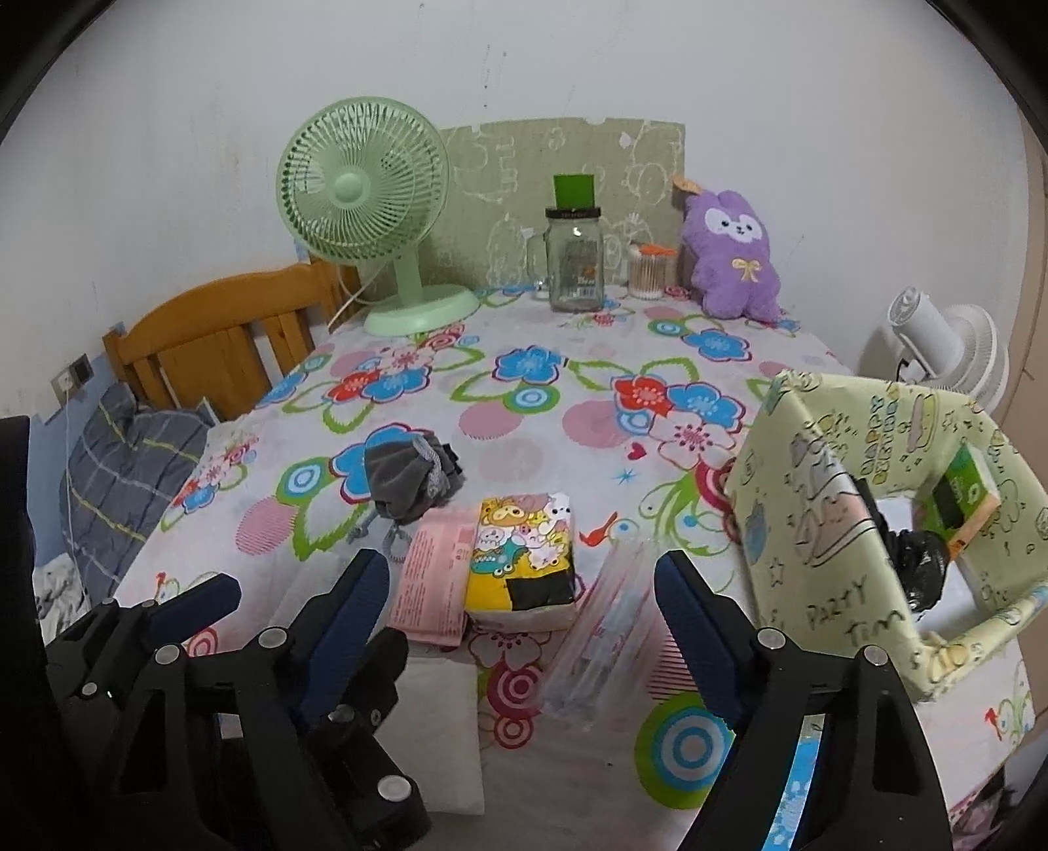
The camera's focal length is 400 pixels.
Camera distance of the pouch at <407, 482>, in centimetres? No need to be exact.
23 cm

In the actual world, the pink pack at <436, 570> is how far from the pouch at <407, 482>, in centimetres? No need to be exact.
6 cm

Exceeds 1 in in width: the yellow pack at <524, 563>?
Yep

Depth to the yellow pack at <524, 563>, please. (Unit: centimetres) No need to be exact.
19 cm

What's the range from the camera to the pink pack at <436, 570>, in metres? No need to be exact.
0.21 m

